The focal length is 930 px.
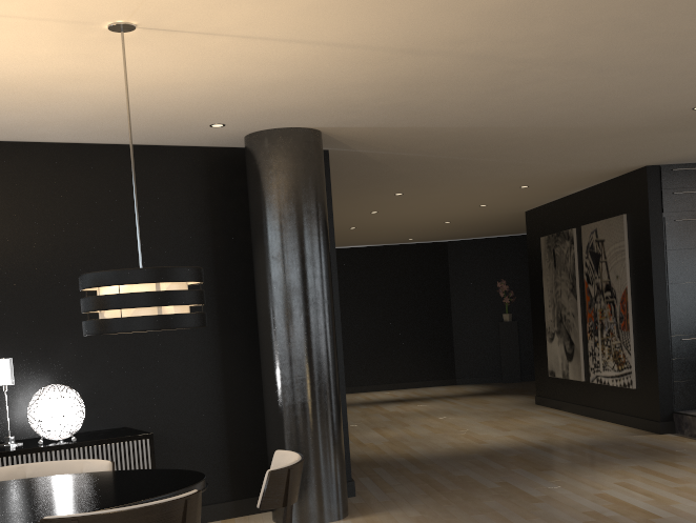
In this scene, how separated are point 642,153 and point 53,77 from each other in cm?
584

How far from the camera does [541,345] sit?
1287cm

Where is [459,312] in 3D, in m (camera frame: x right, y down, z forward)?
(2.12, 0.96, 17.66)

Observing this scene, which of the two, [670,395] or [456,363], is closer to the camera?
[670,395]

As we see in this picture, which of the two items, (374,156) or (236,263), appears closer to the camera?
(236,263)

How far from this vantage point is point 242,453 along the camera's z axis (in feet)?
22.2

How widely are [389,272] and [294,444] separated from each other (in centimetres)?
1136

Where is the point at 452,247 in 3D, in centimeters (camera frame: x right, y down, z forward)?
(197, -24, 1775)

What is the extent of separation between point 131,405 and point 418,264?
38.3ft

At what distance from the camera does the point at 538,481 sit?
7354 mm

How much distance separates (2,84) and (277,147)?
2060 mm

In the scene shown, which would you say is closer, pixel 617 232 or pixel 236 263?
pixel 236 263

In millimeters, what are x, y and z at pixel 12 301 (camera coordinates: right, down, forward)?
(-2218, 262, 6063)

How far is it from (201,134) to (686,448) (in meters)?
5.26

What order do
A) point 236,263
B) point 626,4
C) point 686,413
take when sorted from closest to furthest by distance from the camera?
point 626,4 < point 236,263 < point 686,413

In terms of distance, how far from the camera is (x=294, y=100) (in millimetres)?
5704

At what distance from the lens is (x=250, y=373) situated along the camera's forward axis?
6873 millimetres

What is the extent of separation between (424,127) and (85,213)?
2.47m

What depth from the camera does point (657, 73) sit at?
5.77 metres

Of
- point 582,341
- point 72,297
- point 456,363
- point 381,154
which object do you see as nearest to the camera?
point 72,297

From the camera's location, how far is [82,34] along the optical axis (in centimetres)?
417

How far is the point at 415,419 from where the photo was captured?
12.3 metres

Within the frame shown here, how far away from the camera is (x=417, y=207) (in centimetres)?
1189
